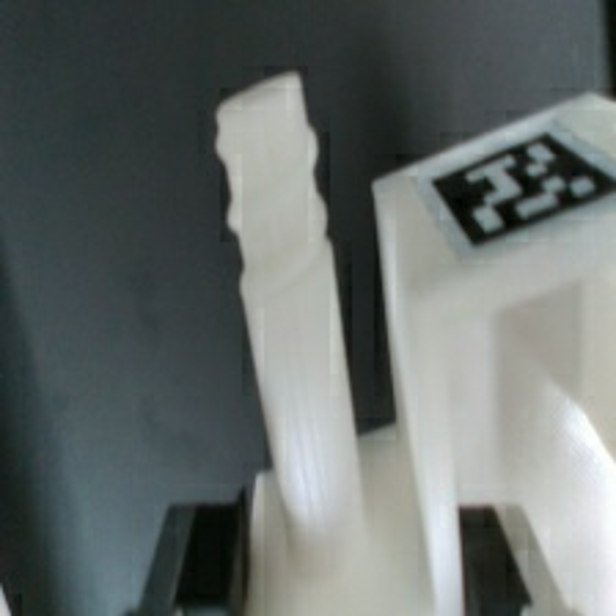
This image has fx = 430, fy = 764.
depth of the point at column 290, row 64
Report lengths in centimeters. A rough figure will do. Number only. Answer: 13
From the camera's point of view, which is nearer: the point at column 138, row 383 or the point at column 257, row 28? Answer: point at column 257, row 28
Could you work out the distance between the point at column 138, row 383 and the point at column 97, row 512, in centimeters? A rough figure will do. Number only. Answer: 3
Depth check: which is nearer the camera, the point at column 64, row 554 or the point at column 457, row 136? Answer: point at column 457, row 136
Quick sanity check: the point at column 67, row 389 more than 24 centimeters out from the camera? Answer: No
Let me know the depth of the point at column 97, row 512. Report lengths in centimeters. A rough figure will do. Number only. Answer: 16
